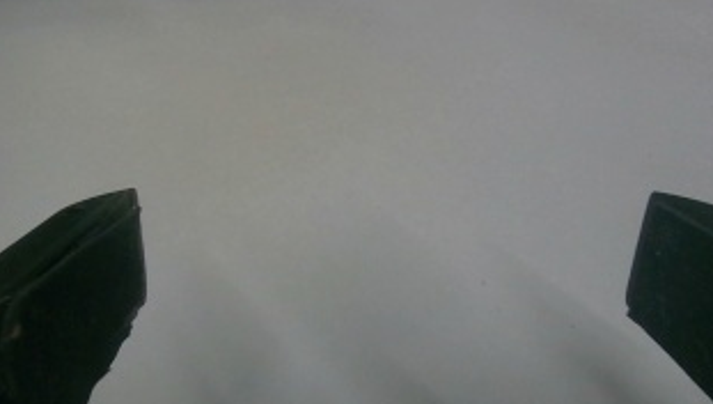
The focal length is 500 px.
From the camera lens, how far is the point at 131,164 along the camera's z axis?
0.632 feet

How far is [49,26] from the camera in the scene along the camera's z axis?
0.886ft

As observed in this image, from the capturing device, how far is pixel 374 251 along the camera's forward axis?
16.6cm

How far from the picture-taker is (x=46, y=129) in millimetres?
207

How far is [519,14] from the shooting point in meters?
0.28

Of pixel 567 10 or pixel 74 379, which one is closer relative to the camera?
pixel 74 379

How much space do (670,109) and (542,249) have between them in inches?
4.36

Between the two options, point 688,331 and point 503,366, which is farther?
point 503,366

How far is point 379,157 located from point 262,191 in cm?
4.8

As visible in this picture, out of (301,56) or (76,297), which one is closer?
(76,297)

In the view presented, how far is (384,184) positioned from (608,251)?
3.09 inches

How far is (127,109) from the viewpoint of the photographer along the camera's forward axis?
0.714 ft

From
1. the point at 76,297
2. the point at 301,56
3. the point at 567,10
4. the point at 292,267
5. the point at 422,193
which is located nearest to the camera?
the point at 76,297

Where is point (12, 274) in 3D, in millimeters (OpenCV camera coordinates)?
(-42, 9, 59)

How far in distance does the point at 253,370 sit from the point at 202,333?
0.02m

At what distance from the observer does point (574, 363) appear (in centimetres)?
14.1

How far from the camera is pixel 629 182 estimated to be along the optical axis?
7.51 inches

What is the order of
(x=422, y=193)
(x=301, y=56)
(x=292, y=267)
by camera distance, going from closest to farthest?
(x=292, y=267) → (x=422, y=193) → (x=301, y=56)

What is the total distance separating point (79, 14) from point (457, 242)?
0.839 ft

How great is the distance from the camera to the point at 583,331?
5.81 inches

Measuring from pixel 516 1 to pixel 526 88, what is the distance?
0.09 meters

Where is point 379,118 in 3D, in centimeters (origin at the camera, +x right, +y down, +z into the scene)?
(1.0, -3.6, 21.5)

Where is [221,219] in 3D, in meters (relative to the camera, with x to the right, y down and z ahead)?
(-0.048, 0.006, 0.174)
